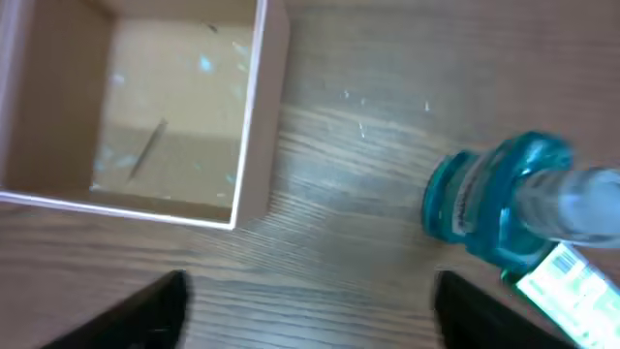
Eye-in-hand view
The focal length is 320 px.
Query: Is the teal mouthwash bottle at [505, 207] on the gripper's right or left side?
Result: right
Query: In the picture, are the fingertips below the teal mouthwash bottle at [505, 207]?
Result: yes
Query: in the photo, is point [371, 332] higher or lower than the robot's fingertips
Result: lower
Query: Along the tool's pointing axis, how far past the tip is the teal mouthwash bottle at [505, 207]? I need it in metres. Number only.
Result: 0.063
